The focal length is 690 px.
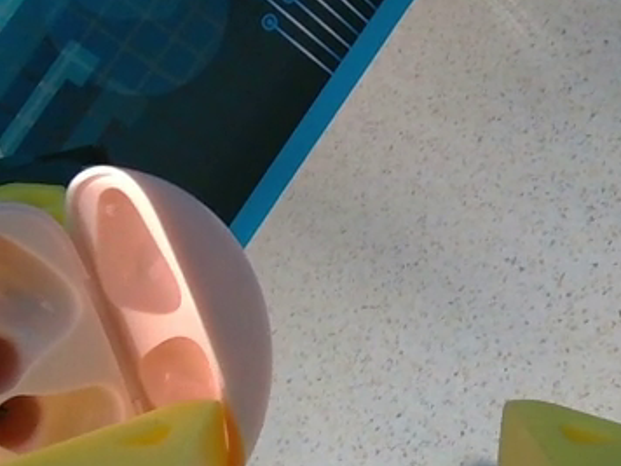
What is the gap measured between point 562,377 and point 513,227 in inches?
4.50

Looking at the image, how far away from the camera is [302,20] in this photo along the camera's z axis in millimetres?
745

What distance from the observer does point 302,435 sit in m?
0.515

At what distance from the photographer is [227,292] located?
103 millimetres

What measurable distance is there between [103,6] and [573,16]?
43.5 cm

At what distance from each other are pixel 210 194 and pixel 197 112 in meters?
0.093

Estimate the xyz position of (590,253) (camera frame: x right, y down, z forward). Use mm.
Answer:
(168, 13, 401)

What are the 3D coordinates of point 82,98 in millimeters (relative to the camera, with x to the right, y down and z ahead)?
(-224, -133, 679)

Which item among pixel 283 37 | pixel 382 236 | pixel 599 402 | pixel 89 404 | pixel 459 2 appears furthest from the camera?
pixel 283 37

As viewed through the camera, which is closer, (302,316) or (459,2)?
(302,316)

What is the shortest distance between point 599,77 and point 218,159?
42.5cm

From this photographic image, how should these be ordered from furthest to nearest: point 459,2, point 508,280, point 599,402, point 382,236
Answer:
point 459,2
point 382,236
point 508,280
point 599,402

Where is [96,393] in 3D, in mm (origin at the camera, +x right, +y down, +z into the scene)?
(-35, 26, 118)

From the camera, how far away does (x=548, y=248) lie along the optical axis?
1.397ft

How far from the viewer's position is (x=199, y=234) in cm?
10.4

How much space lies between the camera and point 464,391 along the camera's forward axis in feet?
1.391

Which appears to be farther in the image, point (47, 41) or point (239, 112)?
point (239, 112)

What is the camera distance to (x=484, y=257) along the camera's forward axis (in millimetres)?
463

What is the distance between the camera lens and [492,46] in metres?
0.567

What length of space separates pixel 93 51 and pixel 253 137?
0.627 ft

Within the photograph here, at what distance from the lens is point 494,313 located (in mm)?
436

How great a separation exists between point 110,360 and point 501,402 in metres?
0.327
